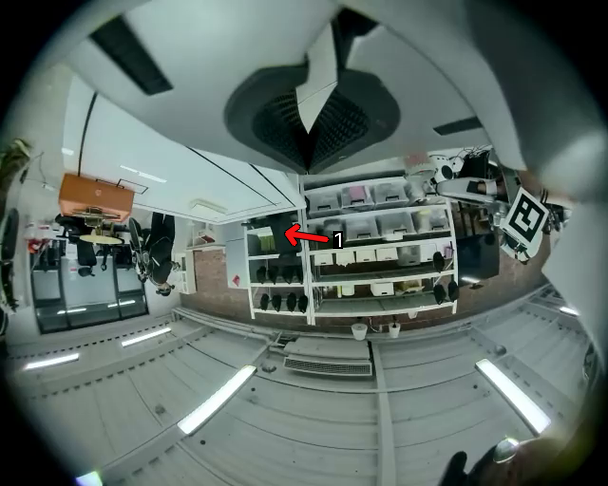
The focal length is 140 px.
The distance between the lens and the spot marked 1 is 154.1 centimetres.
